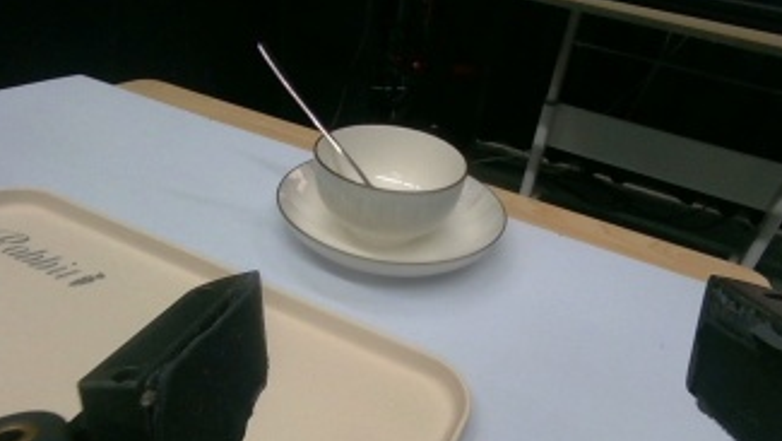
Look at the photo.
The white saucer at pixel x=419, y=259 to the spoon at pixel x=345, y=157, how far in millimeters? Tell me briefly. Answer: 100 mm or so.
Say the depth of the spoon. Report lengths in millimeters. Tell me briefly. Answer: That's 406 mm.
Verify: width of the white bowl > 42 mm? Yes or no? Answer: Yes.
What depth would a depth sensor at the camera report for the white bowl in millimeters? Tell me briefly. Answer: Roughly 425 mm.
